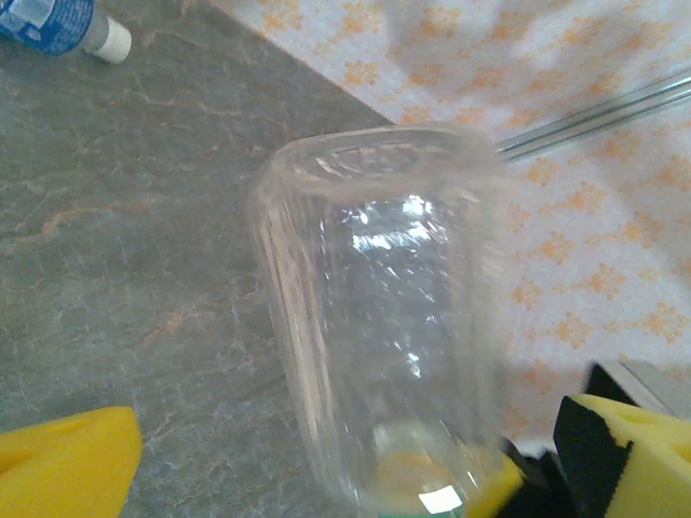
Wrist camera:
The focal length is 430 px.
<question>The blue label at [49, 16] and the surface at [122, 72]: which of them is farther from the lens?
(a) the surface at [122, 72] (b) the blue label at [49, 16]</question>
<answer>(a)</answer>
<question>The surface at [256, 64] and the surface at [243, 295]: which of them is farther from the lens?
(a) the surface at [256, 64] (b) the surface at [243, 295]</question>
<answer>(a)</answer>
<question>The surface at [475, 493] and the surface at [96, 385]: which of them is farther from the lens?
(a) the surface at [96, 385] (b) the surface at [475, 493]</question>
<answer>(a)</answer>
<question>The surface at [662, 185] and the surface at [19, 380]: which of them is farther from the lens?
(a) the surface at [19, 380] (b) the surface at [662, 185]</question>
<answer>(b)</answer>
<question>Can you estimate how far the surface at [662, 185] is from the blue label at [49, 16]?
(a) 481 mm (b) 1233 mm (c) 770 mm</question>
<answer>(c)</answer>
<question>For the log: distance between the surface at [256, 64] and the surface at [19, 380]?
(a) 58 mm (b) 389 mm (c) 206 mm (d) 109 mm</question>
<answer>(b)</answer>
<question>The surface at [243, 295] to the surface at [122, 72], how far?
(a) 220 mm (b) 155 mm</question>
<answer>(a)</answer>
